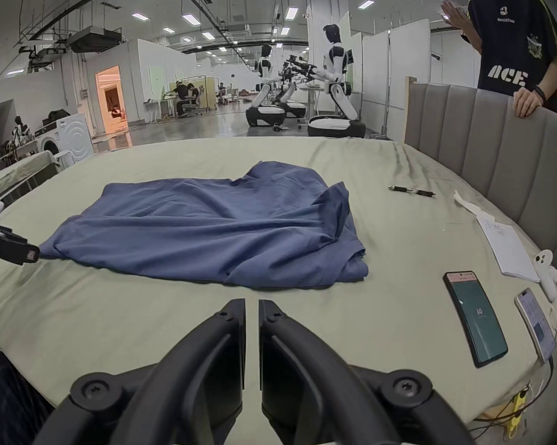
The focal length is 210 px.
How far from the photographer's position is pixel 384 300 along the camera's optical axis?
25.4 centimetres

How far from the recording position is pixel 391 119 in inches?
109.35

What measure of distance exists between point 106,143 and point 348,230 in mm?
6028

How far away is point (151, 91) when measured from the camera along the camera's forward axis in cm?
544.6

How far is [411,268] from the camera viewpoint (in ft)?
0.98

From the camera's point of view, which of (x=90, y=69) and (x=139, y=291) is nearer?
(x=139, y=291)

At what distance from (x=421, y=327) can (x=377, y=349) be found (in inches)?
2.88

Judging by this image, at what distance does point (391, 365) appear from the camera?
182mm

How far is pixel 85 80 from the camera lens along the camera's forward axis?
4.09 m

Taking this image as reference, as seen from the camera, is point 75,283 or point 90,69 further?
point 90,69

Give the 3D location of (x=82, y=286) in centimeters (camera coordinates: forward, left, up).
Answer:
(22.6, 29.9, -10.7)

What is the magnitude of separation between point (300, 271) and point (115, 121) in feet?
28.43

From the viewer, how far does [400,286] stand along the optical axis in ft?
0.89

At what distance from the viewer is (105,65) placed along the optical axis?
414.8cm

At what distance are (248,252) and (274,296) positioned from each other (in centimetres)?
7.4

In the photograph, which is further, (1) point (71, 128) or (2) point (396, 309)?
(1) point (71, 128)

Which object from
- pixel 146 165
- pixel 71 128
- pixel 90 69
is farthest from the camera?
pixel 90 69

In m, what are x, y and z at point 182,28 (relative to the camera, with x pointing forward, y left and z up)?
(5.123, 3.262, 7.182)

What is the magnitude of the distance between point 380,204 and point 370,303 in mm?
274

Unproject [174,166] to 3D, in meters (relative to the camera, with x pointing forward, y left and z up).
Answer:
(0.664, 0.356, 0.195)

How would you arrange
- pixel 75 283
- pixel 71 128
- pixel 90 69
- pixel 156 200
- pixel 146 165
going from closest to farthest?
pixel 75 283 → pixel 156 200 → pixel 146 165 → pixel 71 128 → pixel 90 69

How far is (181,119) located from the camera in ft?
18.09

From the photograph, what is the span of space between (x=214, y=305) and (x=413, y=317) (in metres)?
0.26
